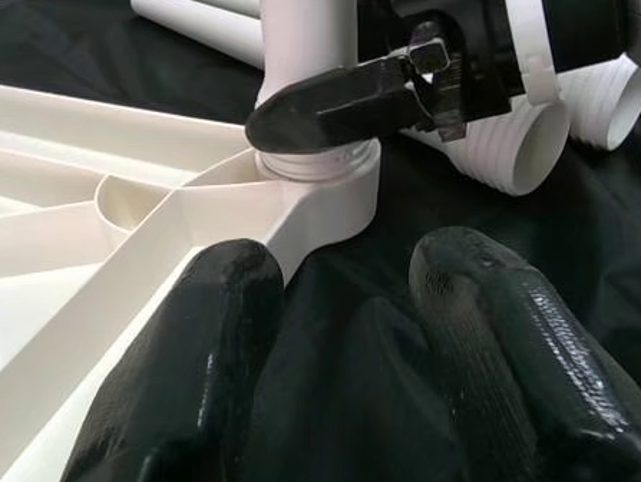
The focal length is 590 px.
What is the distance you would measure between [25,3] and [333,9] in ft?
1.445

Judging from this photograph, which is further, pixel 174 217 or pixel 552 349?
pixel 174 217

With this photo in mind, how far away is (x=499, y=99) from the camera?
19.0cm

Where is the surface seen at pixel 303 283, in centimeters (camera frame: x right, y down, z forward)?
(-0.7, 1.7, 22.9)

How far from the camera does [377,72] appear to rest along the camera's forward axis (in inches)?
7.20

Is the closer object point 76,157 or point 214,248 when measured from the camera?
point 214,248

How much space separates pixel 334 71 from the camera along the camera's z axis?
0.194 m

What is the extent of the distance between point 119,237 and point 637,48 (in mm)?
187

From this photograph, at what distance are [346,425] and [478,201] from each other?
140 millimetres

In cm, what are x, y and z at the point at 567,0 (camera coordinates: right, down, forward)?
(7.4, -7.2, 17.1)

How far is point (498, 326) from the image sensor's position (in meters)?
0.069

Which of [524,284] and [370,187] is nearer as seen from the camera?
[524,284]

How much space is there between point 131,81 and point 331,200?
8.90 inches

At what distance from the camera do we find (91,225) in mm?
220

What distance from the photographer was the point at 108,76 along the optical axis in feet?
1.273

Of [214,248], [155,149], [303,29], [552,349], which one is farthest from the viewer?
[155,149]

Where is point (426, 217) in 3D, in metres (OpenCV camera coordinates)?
(0.049, -0.011, 0.268)

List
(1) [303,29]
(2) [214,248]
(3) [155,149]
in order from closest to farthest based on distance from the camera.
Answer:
1. (2) [214,248]
2. (1) [303,29]
3. (3) [155,149]

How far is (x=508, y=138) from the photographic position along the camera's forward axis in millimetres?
240

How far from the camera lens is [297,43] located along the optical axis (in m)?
0.202

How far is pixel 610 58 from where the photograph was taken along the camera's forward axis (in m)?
0.183

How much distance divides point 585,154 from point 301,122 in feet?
0.600

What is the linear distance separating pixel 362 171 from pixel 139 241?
92 mm
